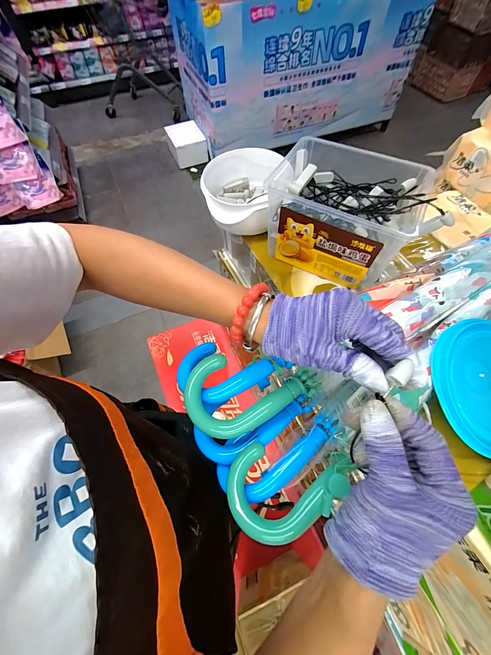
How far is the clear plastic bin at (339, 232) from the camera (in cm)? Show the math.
Opposite edges: (265, 185), (418, 229)
Physical size ~ 23.7 cm
Size in pixels = sqrt((418 - 265)**2 + (229 - 185)**2) = 159 px
Focal length ~ 280 px
Depth = focal length * physical size / size in pixels = 280 * 23.7 / 159 = 41.7 cm
